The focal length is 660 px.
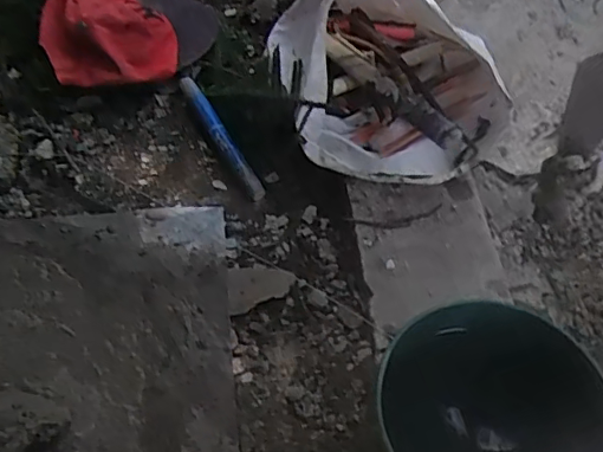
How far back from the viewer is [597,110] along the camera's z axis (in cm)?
70.7

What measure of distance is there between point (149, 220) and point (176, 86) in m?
0.248

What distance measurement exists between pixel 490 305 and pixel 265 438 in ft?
1.013

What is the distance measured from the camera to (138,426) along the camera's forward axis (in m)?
0.683

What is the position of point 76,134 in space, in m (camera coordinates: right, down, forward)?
(-0.317, -0.129, 0.929)

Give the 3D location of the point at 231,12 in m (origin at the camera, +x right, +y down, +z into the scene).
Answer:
(-0.119, -0.359, 1.119)

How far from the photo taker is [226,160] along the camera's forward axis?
34.81 inches

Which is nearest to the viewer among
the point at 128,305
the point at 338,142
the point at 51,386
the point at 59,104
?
the point at 51,386

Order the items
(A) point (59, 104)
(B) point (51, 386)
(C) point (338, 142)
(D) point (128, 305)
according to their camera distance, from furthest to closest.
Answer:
(A) point (59, 104) > (C) point (338, 142) > (D) point (128, 305) > (B) point (51, 386)

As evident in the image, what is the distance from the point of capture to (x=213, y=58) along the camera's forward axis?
3.237 ft

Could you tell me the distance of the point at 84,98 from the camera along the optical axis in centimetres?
93.1

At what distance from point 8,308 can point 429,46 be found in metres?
0.656

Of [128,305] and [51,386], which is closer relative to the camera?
[51,386]

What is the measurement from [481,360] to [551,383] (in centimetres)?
5.0

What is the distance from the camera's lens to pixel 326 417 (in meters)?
0.701

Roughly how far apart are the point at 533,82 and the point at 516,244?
16.17 inches

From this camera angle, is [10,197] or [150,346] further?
[10,197]

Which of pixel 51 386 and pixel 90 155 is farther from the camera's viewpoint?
pixel 90 155

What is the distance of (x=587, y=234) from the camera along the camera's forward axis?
1.104m

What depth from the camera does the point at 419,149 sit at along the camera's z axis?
84.4 cm

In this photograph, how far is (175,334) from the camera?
744mm

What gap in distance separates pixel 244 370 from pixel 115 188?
0.312 m

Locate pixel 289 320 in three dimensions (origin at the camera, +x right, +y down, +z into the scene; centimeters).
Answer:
(-1.4, 10.9, 76.8)
